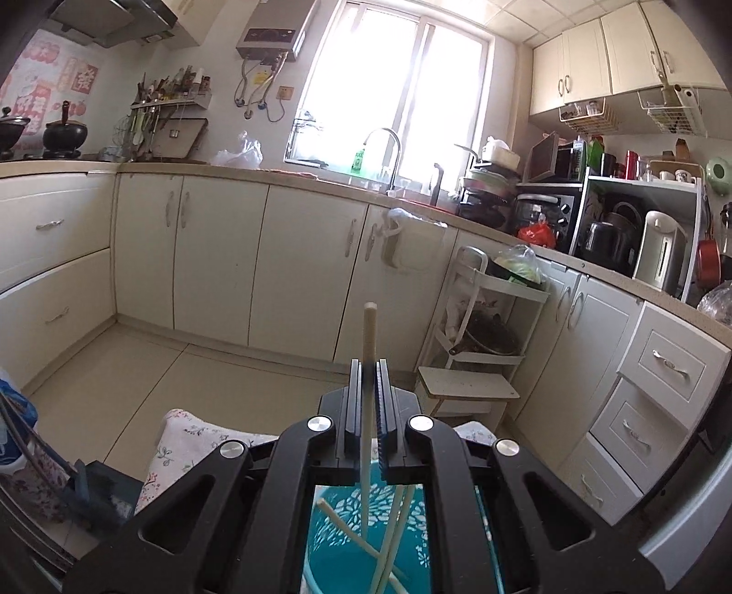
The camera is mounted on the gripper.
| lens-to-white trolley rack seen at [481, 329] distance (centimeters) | 106 |
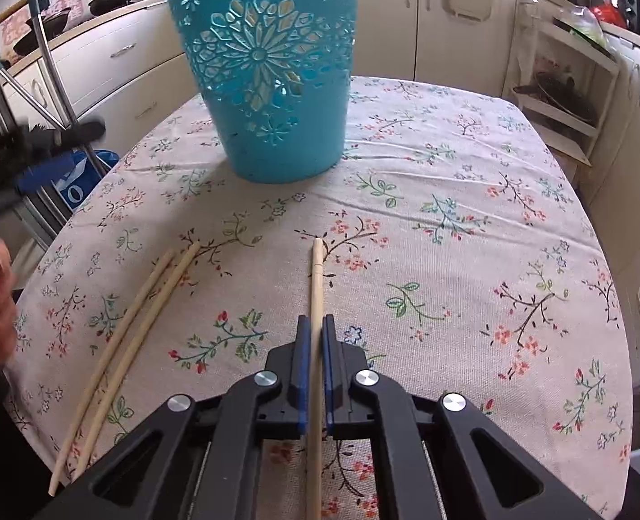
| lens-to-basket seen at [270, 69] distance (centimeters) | 13 |
